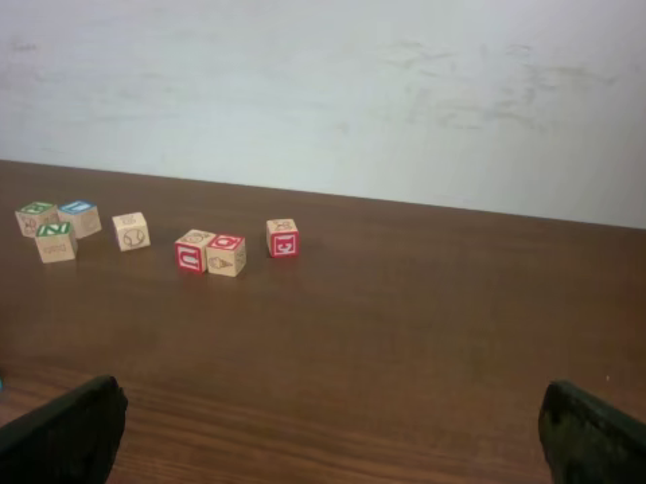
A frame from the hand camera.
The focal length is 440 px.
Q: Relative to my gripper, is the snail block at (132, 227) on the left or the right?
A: left
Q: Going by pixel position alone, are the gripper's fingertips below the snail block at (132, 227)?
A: yes
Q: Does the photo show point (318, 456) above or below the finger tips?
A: below
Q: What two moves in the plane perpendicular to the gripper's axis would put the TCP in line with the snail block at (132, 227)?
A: 21.2 cm left, then 10.8 cm down
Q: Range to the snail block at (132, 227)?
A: 46.2 cm
